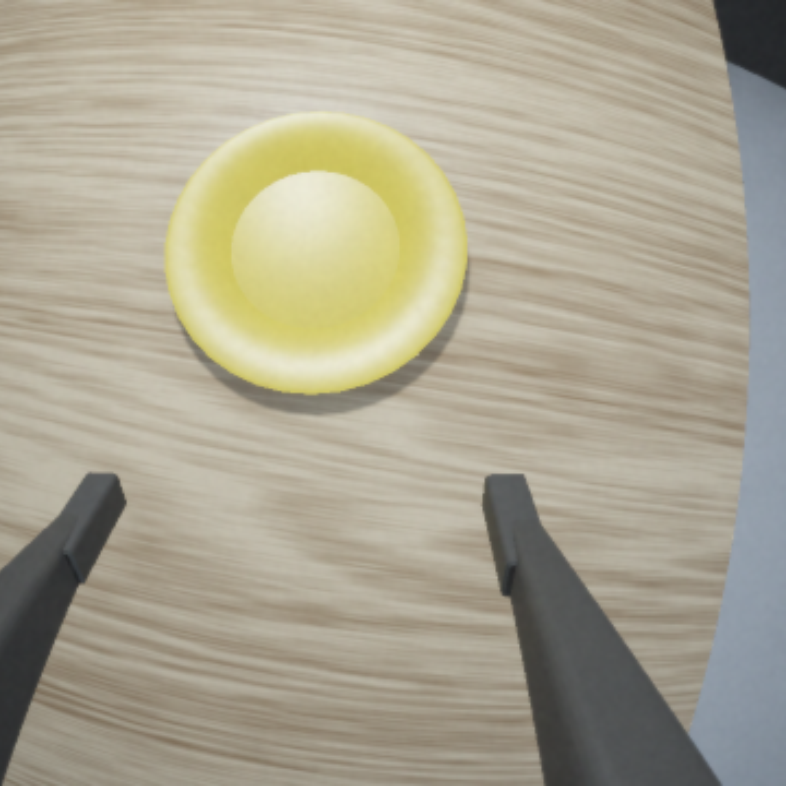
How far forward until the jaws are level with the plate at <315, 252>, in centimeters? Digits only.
25.7
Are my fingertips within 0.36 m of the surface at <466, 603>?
Yep.
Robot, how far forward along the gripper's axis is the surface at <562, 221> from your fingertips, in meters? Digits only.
0.284
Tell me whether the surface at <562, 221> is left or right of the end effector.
right
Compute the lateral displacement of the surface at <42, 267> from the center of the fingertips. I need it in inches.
left by 8.5
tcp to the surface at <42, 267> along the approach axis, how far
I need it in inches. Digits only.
9.9
